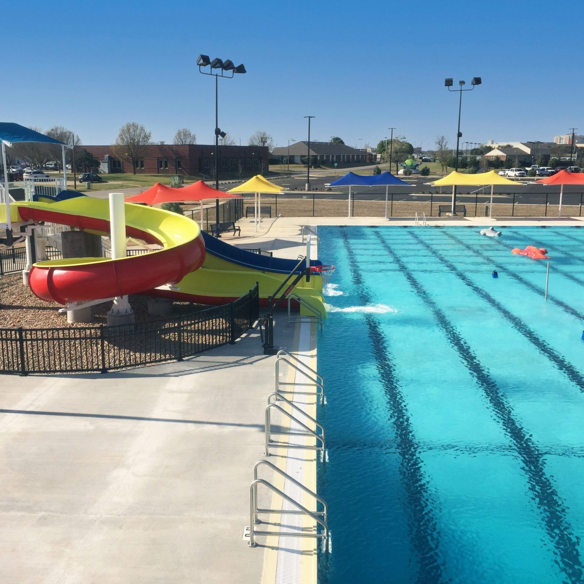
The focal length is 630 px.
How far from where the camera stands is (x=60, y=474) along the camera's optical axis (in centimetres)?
806

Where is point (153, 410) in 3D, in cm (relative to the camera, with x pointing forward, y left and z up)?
(1004, 220, -190)

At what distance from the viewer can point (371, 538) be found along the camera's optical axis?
7289mm

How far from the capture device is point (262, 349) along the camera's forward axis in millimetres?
13344

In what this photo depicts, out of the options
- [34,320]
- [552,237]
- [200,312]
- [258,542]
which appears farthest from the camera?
[552,237]

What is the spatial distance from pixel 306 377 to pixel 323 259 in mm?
14033

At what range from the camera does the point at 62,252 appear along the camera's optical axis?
1886 centimetres

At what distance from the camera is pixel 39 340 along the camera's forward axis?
11344 mm

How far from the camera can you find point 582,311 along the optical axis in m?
17.3

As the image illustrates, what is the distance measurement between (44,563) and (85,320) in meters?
9.09

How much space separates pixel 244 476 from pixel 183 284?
29.0ft

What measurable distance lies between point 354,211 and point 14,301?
29572mm

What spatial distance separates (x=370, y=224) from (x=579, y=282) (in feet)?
52.1

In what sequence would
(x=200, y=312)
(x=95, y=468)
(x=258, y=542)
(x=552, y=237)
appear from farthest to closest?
(x=552, y=237) → (x=200, y=312) → (x=95, y=468) → (x=258, y=542)

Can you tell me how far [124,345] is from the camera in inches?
516

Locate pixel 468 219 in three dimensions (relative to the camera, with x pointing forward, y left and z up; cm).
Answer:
(3788, -1061, 435)

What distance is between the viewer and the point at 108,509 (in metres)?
7.27

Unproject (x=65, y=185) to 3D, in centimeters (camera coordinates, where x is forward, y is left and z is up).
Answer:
(2172, 781, 368)

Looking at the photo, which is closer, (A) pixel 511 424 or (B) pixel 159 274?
(A) pixel 511 424

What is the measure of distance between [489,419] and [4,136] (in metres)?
14.2

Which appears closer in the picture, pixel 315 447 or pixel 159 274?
pixel 315 447

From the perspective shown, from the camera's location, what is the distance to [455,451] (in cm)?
942

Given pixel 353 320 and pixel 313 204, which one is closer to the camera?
pixel 353 320
